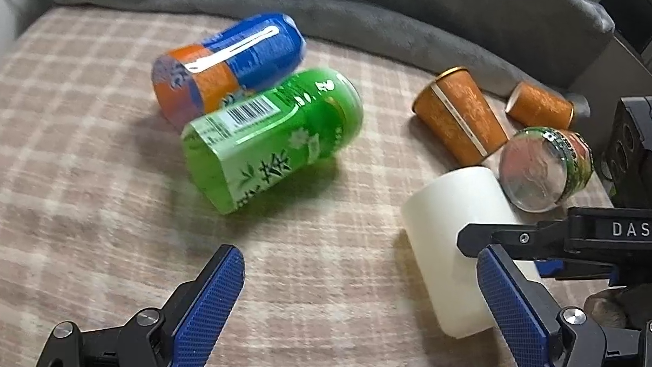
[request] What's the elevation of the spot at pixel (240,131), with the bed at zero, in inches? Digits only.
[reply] 2.1
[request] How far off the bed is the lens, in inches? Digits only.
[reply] 7.3
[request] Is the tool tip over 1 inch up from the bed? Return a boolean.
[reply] true
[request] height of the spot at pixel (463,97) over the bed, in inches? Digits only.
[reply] 2.3
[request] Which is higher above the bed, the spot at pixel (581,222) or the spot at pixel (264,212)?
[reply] spot at pixel (581,222)
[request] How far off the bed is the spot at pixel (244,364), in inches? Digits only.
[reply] 0.0
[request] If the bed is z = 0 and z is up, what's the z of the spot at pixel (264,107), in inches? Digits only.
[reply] 2.1
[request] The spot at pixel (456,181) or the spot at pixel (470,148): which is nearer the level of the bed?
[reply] spot at pixel (470,148)
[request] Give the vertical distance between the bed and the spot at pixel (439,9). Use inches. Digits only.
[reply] 2.9
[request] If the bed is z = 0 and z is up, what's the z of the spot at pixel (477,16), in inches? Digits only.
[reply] 3.4
